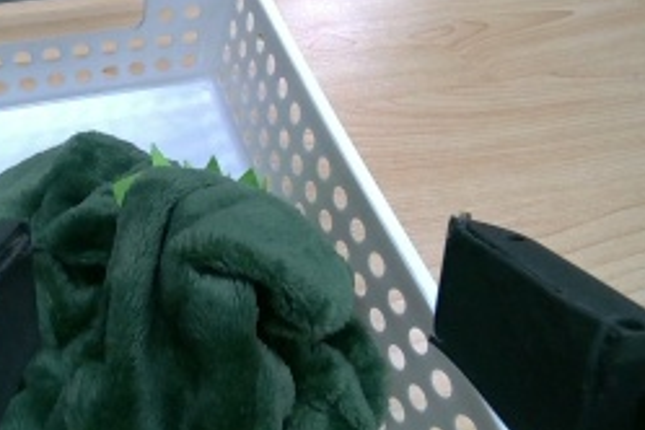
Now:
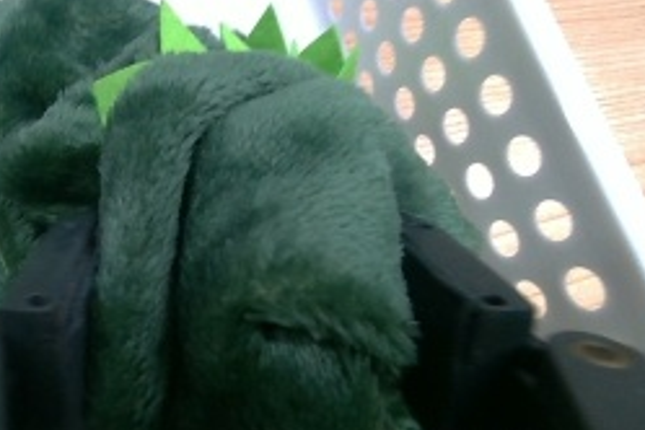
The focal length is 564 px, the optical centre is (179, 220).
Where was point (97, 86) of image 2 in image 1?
[115, 186]
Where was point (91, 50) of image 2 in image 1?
[108, 173]
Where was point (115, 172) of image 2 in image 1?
[129, 217]
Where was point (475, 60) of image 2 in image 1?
[328, 179]
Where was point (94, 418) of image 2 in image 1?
[115, 344]
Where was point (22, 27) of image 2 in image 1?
[68, 161]
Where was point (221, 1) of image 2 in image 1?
[183, 156]
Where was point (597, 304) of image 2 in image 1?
[403, 308]
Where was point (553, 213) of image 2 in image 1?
[376, 259]
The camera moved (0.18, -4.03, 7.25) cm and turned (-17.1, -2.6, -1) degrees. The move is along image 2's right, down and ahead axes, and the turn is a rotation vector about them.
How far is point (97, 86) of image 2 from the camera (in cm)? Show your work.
Match in image 1: (115, 186)
Lens distortion: small
Corrected for the turn = (115, 186) rotated by (17.1, 2.6, 1) degrees = (140, 8)
Parallax in y = 8 − 86 = -78 px
Pixels from centre = 8 − 220 = -212 px
Depth = (focal length × move down − pixels from centre × move ahead) ÷ parallax = (564 × (-4.03) − (-212) × 7.25) ÷ (-78) = (-2272.92 − (-1537)) ÷ (-78) = -735.92 ÷ (-78) = 9.4 cm
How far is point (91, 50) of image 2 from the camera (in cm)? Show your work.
Match in image 1: (108, 173)
Lens distortion: small
Corrected for the turn = (108, 173) rotated by (17.1, 2.6, 1) degrees = (132, -7)
Parallax in y = -7 − 50 = -57 px
Pixels from centre = -7 − 220 = -227 px
Depth = (focal length × move down − pixels from centre × move ahead) ÷ parallax = (564 × (-4.03) − (-227) × 7.25) ÷ (-57) = (-2272.92 − (-1645.75)) ÷ (-57) = -627.17 ÷ (-57) = 11.0 cm
